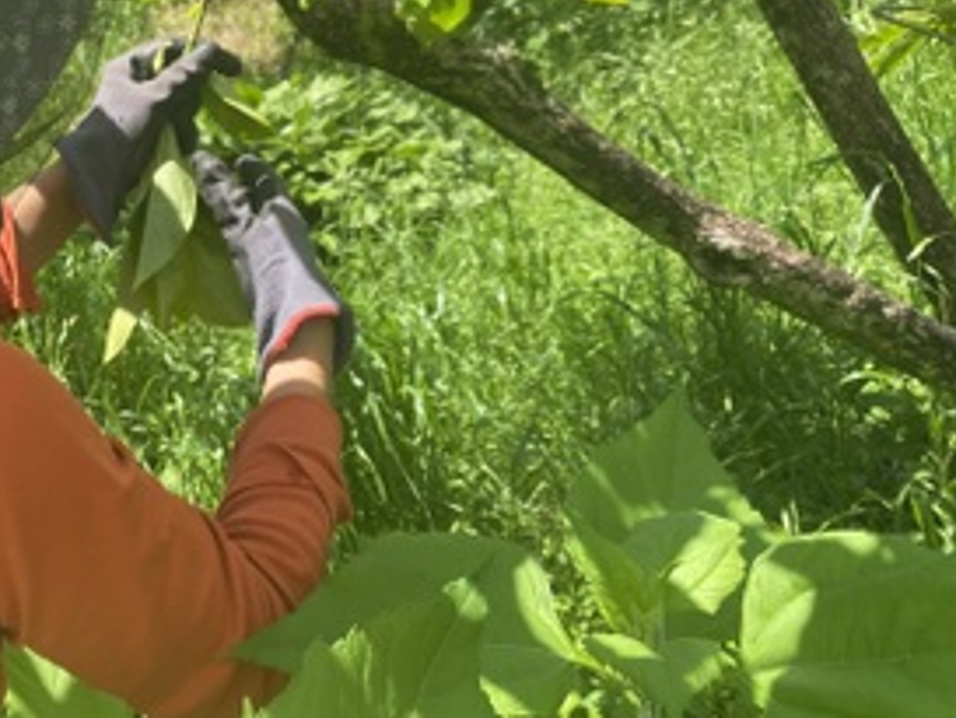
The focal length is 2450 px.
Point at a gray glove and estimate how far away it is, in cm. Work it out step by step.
Position in the image: (271, 253)
Opposite edges: (204, 152), (337, 369)
Size in the image = √((337 - 204)² + (369 - 152)²) = 255 px
Real size ≈ 17.7 cm
Distance from the camera = focal length × real size / size in the image = 2450 × 17.7 / 255 = 170.1 cm
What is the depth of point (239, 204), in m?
1.768
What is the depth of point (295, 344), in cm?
162.4
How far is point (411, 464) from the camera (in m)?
2.216
